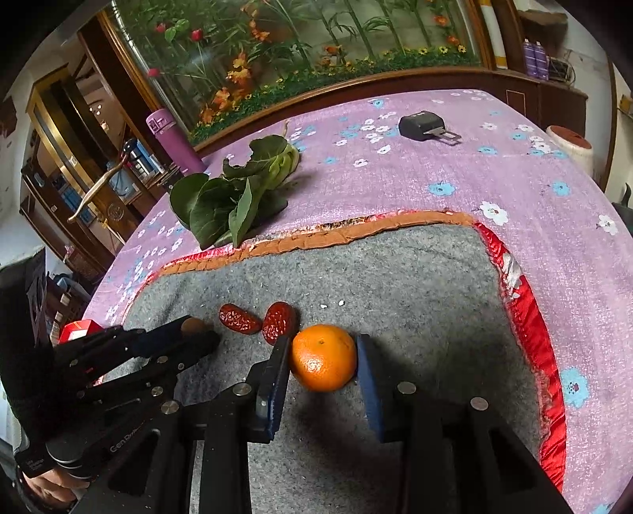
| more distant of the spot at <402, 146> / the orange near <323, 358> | the spot at <402, 146> |
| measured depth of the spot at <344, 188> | 24 cm |
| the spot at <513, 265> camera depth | 11 cm |
